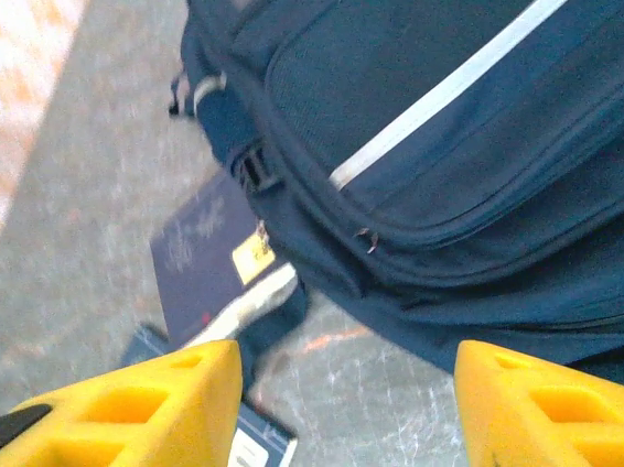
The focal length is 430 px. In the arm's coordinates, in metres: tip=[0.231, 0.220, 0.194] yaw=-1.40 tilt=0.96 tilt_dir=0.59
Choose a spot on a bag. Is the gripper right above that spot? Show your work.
Bag: pixel (451, 120)
Going straight down, the gripper lands at: (511, 368)
Gap right in the image ≈ 0.009 m (measured parallel to the ground, though from here the point appears left of the landing spot)
Gap up in the image ≈ 0.100 m
Image right, in the arm's axes = (cos(yaw), sin(yaw)) = (cos(-1.40), sin(-1.40)) = (0.170, -0.985)
Image up, in the arm's axes = (-sin(yaw), cos(yaw)) = (0.985, 0.170)
Move = gap right × image right + gap up × image up = 0.009 × (0.170, -0.985) + 0.100 × (0.985, 0.170) = (0.100, 0.008) m
Goal = tip + move = (0.231, 0.220) + (0.100, 0.008) = (0.331, 0.228) m
Length of the move = √(0.100² + 0.008²) = 0.100 m
Lined up (within 0.02 m)? 0.100 ≥ 0.02, so no
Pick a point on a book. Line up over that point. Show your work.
Book: pixel (222, 277)
Going straight down, the gripper lands at: (511, 368)
Gap right in the image ≈ -0.210 m
Gap up in the image ≈ 0.072 m
Image right, in the arm's axes = (cos(yaw), sin(yaw)) = (cos(-1.40), sin(-1.40)) = (0.170, -0.985)
Image up, in the arm's axes = (-sin(yaw), cos(yaw)) = (0.985, 0.170)
Move = gap right × image right + gap up × image up = -0.210 × (0.170, -0.985) + 0.072 × (0.985, 0.170) = (0.035, 0.219) m
Goal = tip + move = (0.231, 0.220) + (0.035, 0.219) = (0.266, 0.439) m
Length of the move = √(0.035² + 0.219²) = 0.222 m
Already lined up (within 0.02 m)? 0.222 ≥ 0.02, so no
